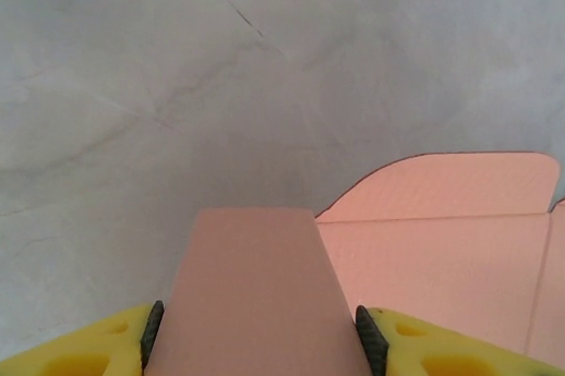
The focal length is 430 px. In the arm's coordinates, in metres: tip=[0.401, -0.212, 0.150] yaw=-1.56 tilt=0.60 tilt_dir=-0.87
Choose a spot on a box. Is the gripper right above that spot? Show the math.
Box: pixel (442, 247)
Spot straight below the gripper: (137, 224)
Error right in the image ≈ 0.098 m
Error up in the image ≈ -0.002 m
Image right, in the arm's axes = (cos(yaw), sin(yaw)) = (cos(-1.56), sin(-1.56)) = (0.011, -1.000)
Image up, in the arm's axes = (-sin(yaw), cos(yaw)) = (1.000, 0.011)
Move = error right · image right + error up · image up = 0.098 · (0.011, -1.000) + (-0.002) · (1.000, 0.011) = (-0.001, -0.098) m
New position = tip + move = (0.401, -0.212) + (-0.001, -0.098) = (0.400, -0.310) m
Length of the move = √((-0.001)² + (-0.098)²) = 0.098 m
Lined up (within 0.02 m)? 0.098 ≥ 0.02, so no
